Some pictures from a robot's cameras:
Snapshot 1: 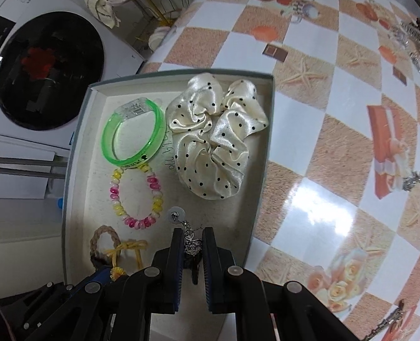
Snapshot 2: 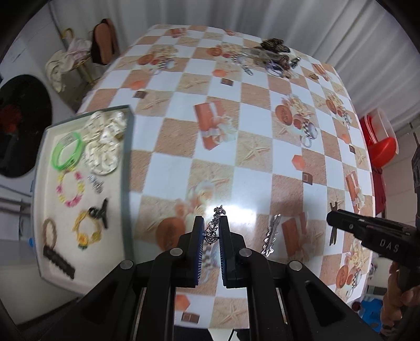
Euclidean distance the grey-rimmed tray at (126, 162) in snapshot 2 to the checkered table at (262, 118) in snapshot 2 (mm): 246
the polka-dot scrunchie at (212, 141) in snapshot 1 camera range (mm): 150
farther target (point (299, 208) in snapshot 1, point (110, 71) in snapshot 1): point (110, 71) in snapshot 1
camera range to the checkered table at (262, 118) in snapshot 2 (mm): 278
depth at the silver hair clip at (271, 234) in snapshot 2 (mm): 223
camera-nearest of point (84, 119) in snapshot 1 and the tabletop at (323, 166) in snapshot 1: tabletop at (323, 166) in snapshot 1
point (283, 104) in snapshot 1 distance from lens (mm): 167
